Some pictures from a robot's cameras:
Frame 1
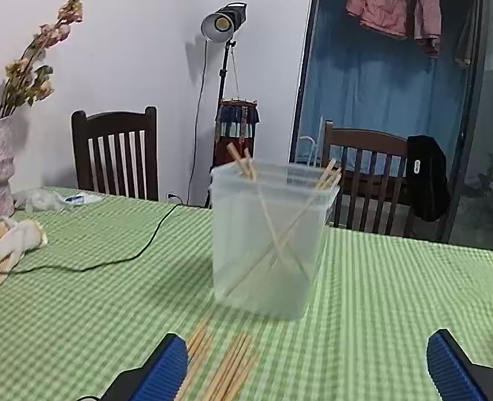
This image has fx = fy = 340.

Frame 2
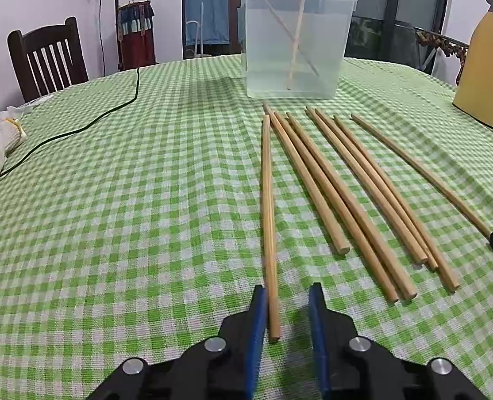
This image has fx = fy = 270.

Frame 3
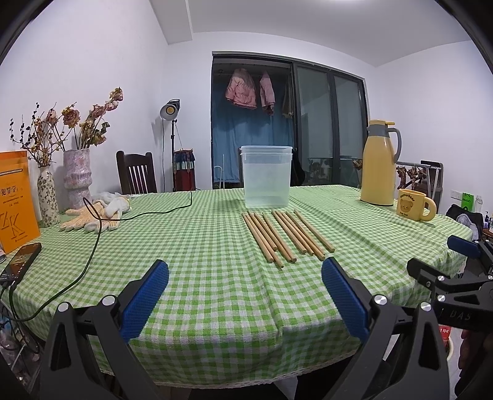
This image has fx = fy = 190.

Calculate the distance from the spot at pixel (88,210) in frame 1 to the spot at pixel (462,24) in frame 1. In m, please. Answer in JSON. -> {"estimate_m": 3.158}
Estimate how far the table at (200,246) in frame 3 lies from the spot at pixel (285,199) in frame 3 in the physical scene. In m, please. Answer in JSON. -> {"estimate_m": 0.319}
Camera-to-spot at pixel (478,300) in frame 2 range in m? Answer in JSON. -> {"estimate_m": 0.109}
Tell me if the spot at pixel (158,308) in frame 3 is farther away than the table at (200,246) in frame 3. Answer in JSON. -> {"estimate": false}
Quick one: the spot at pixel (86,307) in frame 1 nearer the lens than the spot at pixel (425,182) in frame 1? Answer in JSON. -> {"estimate": true}
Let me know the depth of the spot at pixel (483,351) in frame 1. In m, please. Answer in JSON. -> {"estimate_m": 0.328}
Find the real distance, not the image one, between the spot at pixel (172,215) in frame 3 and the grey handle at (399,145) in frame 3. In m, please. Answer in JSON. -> {"estimate_m": 0.740}
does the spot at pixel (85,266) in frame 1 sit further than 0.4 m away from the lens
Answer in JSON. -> {"estimate": true}
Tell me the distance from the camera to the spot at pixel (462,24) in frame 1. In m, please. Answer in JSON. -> {"estimate_m": 2.288}
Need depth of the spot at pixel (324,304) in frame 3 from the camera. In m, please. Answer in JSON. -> {"estimate_m": 0.158}
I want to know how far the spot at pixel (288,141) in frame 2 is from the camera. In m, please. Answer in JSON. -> {"estimate_m": 0.238}
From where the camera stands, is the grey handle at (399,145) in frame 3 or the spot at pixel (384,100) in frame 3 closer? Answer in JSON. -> {"estimate": "grey handle at (399,145) in frame 3"}
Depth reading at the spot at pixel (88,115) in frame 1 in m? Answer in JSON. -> {"estimate_m": 1.121}
